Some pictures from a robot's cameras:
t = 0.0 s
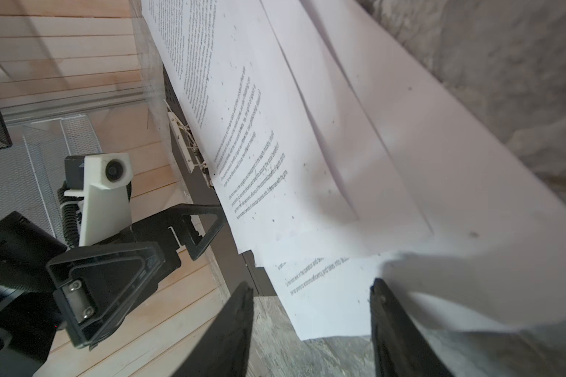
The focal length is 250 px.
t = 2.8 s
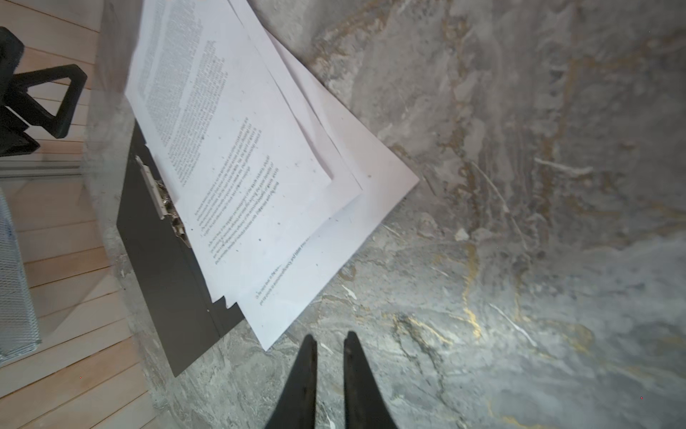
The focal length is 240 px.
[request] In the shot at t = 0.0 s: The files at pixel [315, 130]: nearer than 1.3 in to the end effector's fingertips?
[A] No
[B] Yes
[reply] [A]
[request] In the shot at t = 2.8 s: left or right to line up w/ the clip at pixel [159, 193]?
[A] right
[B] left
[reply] [B]
